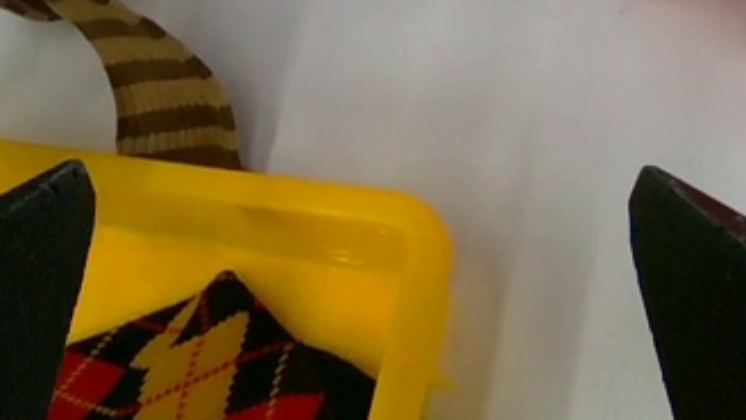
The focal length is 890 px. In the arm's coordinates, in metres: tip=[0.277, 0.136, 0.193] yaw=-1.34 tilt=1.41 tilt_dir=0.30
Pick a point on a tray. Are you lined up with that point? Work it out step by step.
Tray: at (373, 241)
Where the gripper would land if lowered straight down: (558, 387)
Gap right in the picture ≈ -0.048 m
Gap up in the picture ≈ 0.040 m
Picture right, in the arm's axes = (cos(yaw), sin(yaw)) = (cos(-1.34), sin(-1.34)) = (0.229, -0.973)
Picture up, in the arm's axes = (-sin(yaw), cos(yaw)) = (0.973, 0.229)
Move = gap right × picture right + gap up × picture up = -0.048 × (0.229, -0.973) + 0.040 × (0.973, 0.229) = (0.028, 0.056) m
Goal = tip + move = (0.277, 0.136) + (0.028, 0.056) = (0.305, 0.192) m
Length of the move = √(0.028² + 0.056²) = 0.063 m
Lined up (within 0.02 m)? 0.063 ≥ 0.02, so no
